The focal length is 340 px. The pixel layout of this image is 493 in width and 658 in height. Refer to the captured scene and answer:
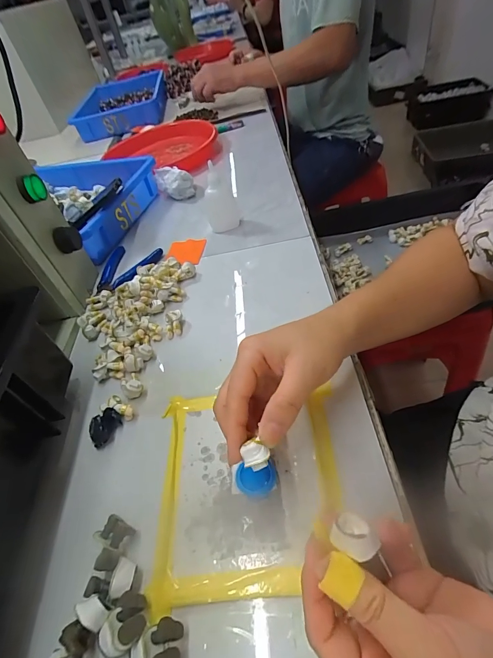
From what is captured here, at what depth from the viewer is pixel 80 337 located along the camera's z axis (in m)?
0.403

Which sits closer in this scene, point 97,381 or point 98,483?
point 98,483

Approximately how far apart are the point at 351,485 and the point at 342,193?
3.709 feet

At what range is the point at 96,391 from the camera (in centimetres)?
35.1

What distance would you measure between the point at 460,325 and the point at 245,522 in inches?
11.23

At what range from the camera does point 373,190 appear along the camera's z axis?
1.215m

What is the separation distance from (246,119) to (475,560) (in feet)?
3.023

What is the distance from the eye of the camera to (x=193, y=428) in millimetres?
297

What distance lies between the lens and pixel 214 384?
1.079 ft

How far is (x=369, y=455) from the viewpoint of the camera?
0.264 m

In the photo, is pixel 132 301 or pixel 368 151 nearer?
pixel 132 301

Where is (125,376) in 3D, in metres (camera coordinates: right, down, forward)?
(-0.125, 0.049, 0.353)

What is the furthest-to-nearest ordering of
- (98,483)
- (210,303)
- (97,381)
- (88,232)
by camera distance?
(88,232), (210,303), (97,381), (98,483)

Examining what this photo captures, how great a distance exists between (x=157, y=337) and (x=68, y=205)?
0.401m

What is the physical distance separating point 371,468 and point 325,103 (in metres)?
1.085

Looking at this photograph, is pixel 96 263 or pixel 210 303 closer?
pixel 210 303

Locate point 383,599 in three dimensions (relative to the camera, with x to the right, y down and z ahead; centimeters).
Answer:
(6.2, 12.2, 15.5)

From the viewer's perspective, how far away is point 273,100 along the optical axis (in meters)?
0.978

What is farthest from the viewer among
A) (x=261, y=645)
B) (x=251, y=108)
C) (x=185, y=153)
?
(x=251, y=108)

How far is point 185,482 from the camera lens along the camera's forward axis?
0.266 meters

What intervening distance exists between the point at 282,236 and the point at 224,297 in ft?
0.433

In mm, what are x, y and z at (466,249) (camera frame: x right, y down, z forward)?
(205, -74, 319)

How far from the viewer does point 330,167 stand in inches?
43.49
